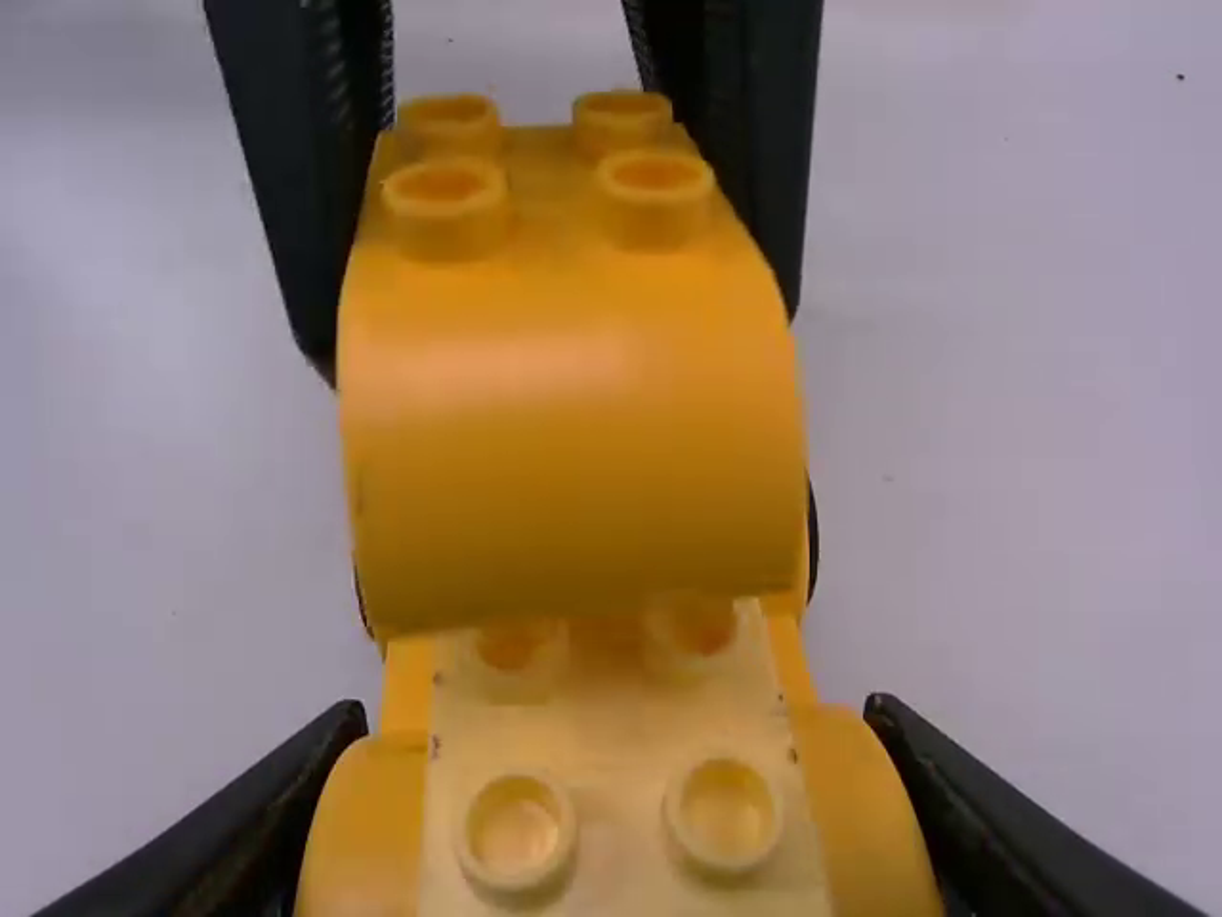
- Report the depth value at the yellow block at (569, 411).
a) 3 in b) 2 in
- b
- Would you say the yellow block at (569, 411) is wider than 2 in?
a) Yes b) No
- b
